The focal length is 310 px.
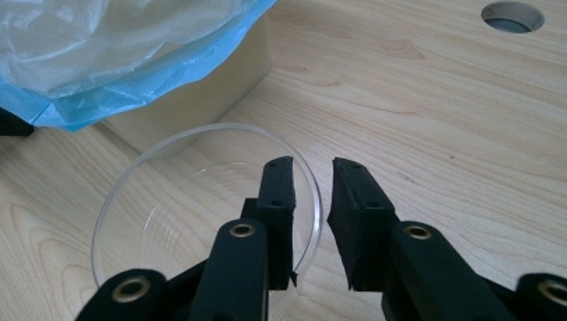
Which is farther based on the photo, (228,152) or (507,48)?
(507,48)

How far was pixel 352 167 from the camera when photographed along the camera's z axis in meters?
0.10

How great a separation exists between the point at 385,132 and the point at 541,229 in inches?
4.16

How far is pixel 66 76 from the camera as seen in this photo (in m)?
0.13

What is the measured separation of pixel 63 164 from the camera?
0.775 ft

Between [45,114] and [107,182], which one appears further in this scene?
[107,182]

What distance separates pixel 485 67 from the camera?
0.799 ft

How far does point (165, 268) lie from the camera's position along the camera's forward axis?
7.24 inches

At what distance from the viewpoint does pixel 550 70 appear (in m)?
0.23

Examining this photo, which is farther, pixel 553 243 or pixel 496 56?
pixel 496 56

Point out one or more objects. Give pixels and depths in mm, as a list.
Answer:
- rim straddle plain [207,220]: 197 mm

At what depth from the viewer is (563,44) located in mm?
248

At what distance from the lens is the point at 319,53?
275 mm

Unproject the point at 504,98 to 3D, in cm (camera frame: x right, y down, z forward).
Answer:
(16.5, -4.6, 22.4)

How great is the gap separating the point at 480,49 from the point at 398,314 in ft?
0.88

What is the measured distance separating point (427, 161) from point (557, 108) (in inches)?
4.21

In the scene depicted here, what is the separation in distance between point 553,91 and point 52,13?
1.008 feet

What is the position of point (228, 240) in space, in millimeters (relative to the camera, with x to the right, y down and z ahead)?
(-12, 18, 68)
